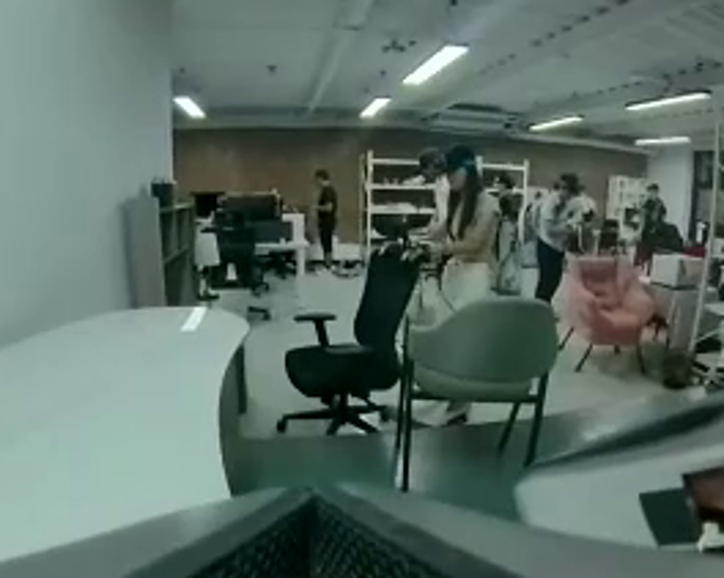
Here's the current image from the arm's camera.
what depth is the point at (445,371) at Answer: About 123.4 centimeters.
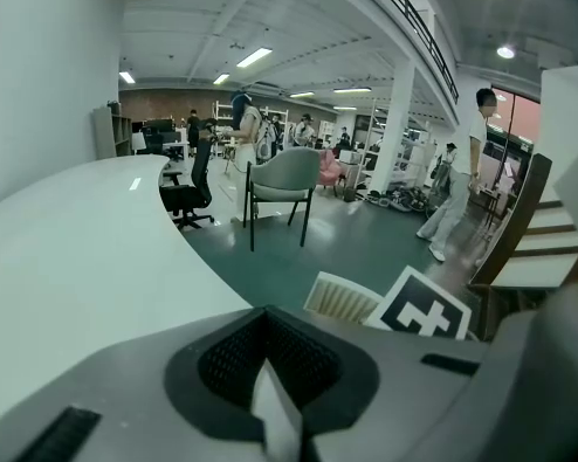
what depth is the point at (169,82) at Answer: About 346.8 centimeters.
